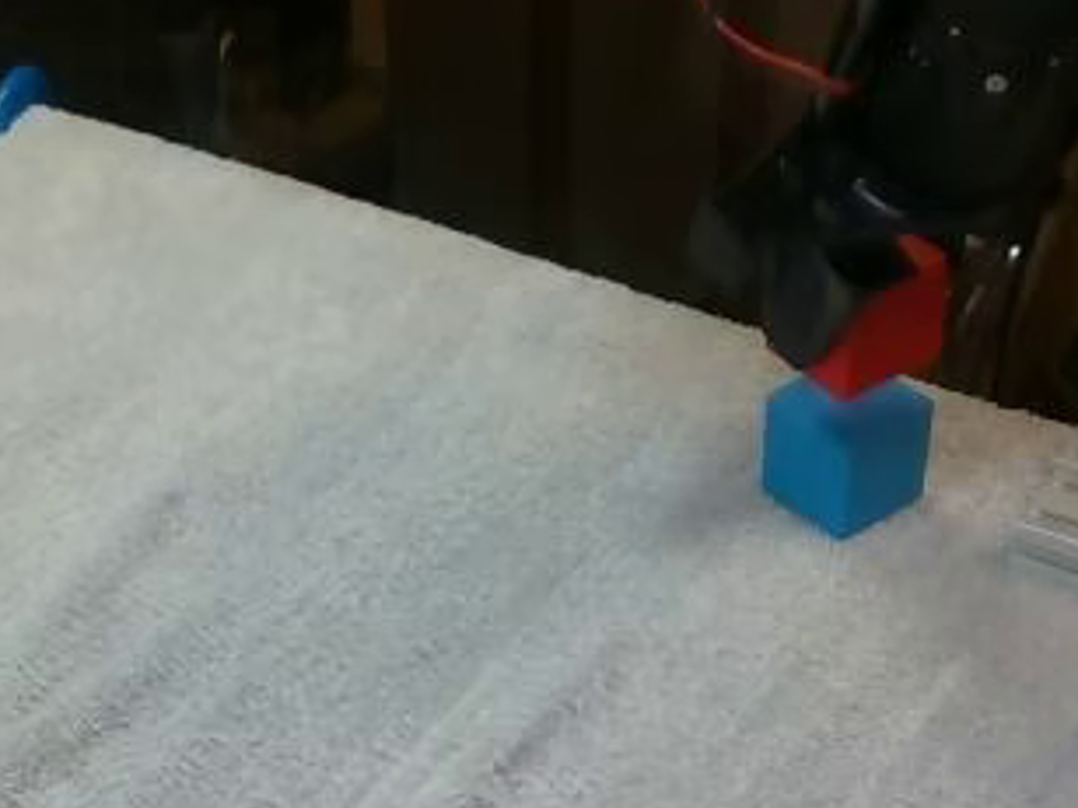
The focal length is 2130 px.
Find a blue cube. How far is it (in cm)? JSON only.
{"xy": [845, 463], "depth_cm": 69.8}
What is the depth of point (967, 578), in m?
0.71
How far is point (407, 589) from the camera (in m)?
0.72
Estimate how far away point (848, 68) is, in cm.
60.4
